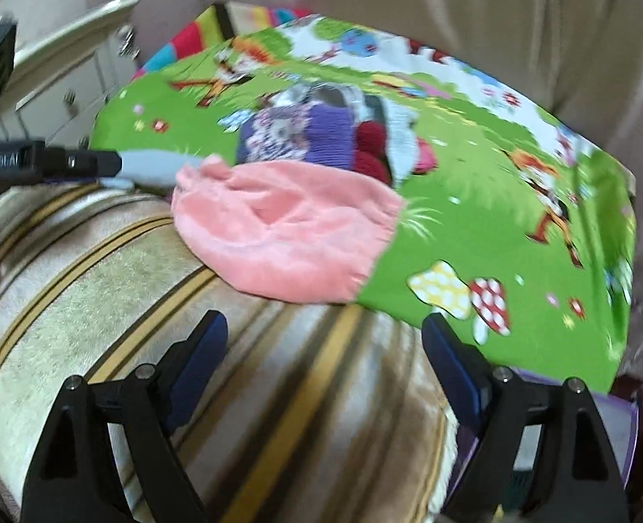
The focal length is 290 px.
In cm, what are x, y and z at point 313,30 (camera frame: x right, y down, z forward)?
(-2.4, -58.6, 55.8)

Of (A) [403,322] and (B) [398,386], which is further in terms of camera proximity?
(A) [403,322]

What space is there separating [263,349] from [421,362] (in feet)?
0.328

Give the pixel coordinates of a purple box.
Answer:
(618, 429)

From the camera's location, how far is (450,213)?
0.963 feet

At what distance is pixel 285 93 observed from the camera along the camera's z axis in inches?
11.84

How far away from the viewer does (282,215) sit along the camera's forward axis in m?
0.214

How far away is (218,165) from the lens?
0.699 feet

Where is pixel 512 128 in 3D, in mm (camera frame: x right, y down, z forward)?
(409, -273, 460)

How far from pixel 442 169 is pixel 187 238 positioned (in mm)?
313

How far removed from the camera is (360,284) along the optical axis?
0.174 m

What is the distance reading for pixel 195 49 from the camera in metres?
0.381

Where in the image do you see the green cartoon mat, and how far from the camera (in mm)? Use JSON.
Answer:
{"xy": [484, 206], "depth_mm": 308}

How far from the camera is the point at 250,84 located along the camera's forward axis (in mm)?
417

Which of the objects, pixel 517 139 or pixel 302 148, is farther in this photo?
pixel 517 139

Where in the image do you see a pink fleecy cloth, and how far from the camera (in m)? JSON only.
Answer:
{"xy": [287, 234], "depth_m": 0.197}

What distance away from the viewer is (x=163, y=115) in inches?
13.25

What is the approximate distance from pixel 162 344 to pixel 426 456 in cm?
14.9

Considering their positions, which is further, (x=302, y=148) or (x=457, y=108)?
(x=457, y=108)

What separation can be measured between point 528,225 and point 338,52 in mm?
574
